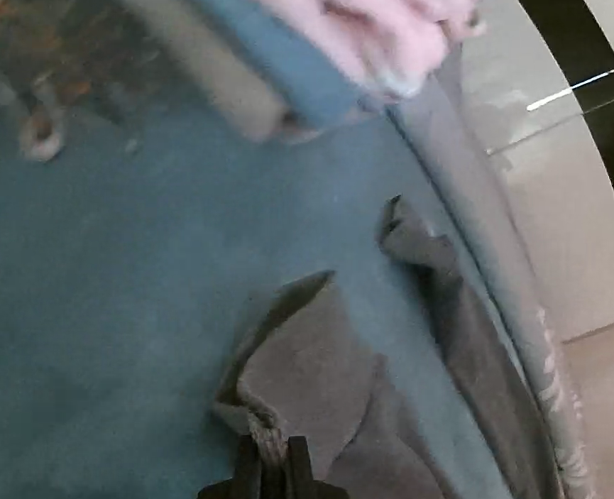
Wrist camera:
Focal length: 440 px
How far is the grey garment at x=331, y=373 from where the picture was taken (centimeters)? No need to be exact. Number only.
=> 20
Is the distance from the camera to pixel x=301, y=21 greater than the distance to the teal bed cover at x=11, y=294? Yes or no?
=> yes
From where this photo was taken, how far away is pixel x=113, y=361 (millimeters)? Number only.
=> 116
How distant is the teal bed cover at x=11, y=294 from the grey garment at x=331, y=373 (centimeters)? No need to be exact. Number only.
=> 14
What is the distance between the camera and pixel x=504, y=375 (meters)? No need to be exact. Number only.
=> 0.45
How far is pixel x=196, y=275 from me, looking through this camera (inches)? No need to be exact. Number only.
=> 6
